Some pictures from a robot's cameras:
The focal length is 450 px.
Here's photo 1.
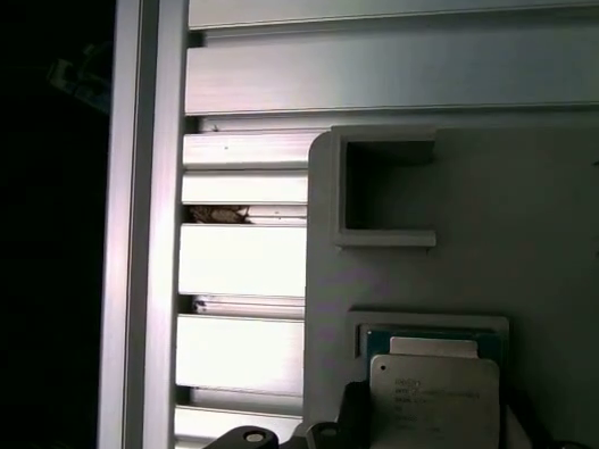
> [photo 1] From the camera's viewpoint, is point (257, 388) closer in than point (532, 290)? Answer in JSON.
{"value": false}
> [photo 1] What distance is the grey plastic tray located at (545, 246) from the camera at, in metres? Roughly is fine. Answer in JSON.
{"value_m": 0.16}
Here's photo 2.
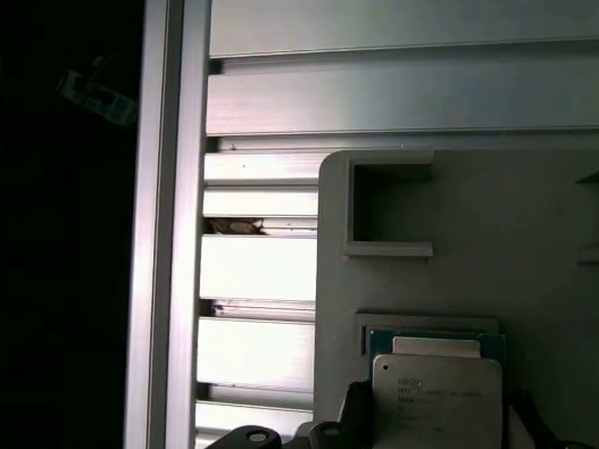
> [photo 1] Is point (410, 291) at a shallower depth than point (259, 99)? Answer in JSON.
{"value": true}
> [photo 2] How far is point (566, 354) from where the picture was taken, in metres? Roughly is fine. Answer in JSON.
{"value_m": 0.17}
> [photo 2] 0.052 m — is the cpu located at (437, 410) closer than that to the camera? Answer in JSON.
{"value": false}
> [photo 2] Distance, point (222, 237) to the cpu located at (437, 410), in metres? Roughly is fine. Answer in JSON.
{"value_m": 0.13}
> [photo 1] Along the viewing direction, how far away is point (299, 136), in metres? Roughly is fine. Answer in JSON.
{"value_m": 0.19}
